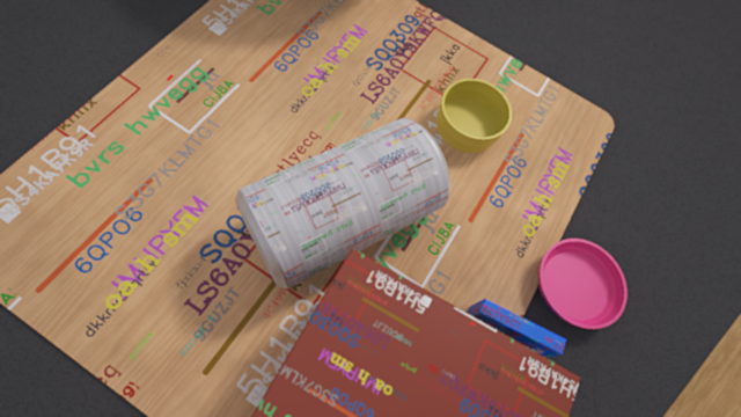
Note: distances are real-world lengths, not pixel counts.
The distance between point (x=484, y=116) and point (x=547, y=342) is 18 cm.
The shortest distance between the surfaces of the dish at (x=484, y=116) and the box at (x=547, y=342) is 12 cm.
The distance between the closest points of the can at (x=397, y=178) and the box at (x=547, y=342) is 6 cm.
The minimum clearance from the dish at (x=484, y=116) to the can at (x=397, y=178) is 4 cm.
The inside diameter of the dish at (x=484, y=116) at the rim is 5 cm.
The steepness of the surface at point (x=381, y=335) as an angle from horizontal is 0 degrees.
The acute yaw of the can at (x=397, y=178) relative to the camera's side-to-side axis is 30 degrees.
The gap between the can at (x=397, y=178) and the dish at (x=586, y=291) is 8 cm.
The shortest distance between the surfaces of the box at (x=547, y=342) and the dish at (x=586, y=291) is 2 cm.
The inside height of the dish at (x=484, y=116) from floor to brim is 2 cm.
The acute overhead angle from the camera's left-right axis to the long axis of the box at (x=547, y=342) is 26 degrees.
